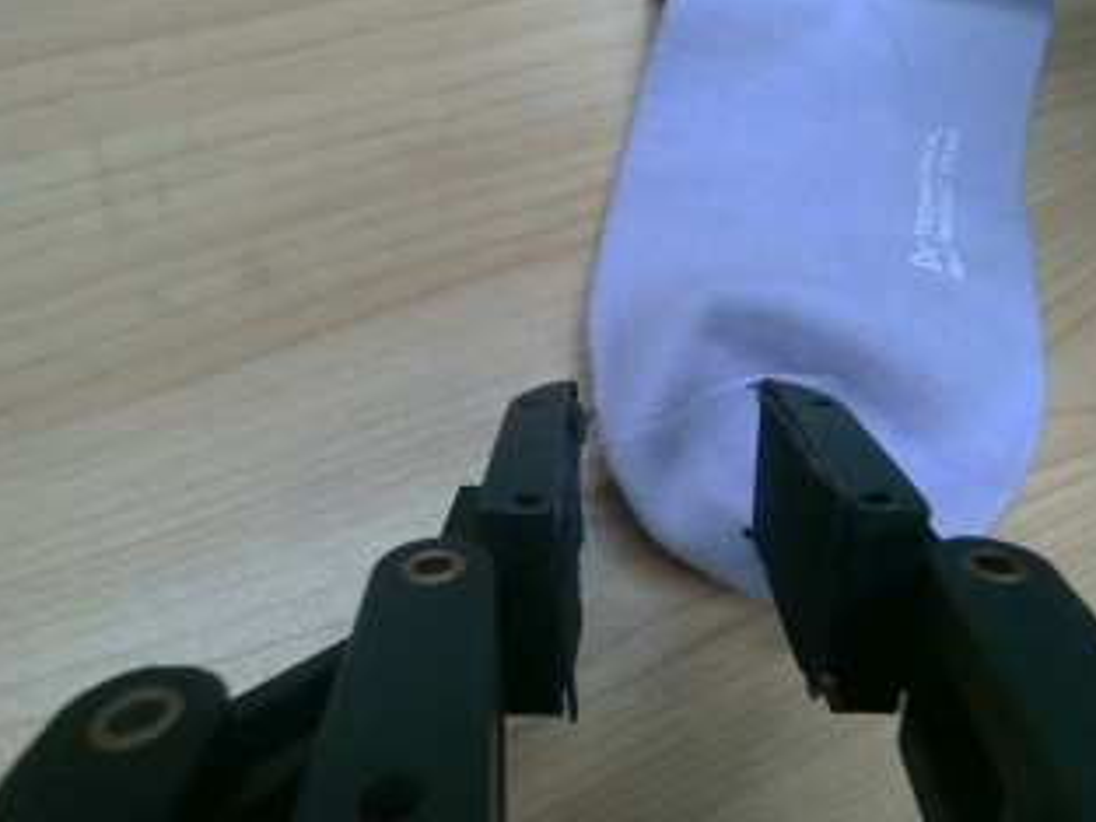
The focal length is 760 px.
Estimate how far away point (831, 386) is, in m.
0.12
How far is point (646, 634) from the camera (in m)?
0.12
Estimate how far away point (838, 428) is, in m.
0.09
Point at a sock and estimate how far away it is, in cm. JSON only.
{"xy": [849, 208], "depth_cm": 14.7}
